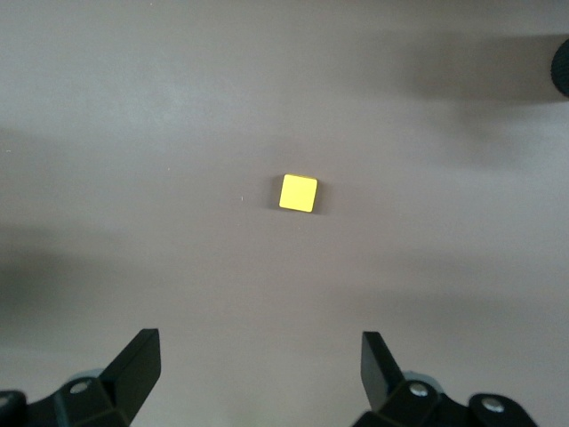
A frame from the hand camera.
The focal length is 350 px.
The distance from the camera to the yellow block comes out to 20.4 in.
A grasp on the yellow block requires a jaw opening of about 2.0 in.
